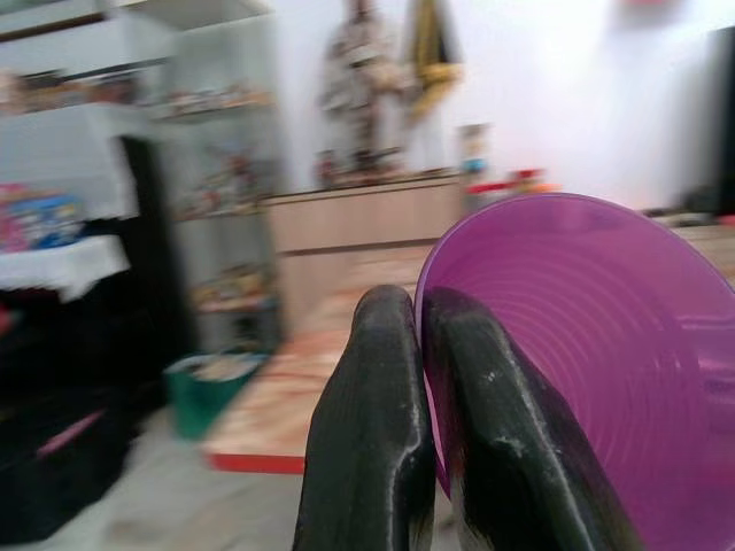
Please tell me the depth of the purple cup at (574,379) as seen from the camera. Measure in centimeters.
14.4 centimeters
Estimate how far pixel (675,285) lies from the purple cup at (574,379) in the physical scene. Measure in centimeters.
4.0 centimeters
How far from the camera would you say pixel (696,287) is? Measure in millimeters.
120 millimeters
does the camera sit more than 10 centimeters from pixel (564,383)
Yes
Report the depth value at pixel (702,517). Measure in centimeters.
10.3 centimeters
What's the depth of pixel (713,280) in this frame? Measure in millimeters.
116 millimeters
